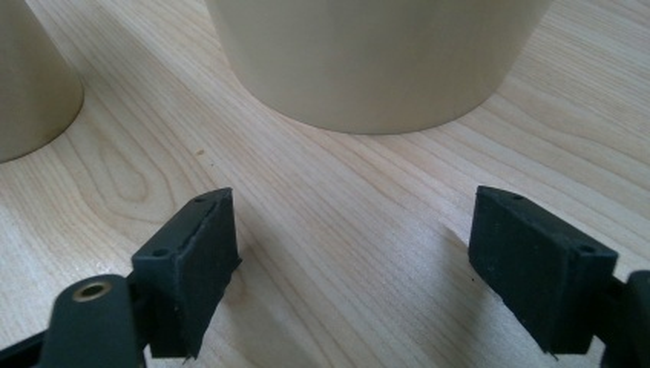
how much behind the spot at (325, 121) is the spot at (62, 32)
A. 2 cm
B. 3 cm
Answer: B. 3 cm
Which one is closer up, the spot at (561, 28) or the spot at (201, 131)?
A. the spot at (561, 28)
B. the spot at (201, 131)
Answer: B. the spot at (201, 131)
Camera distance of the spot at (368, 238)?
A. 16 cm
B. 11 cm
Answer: B. 11 cm
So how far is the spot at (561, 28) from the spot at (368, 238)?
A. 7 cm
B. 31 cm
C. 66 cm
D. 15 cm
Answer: D. 15 cm
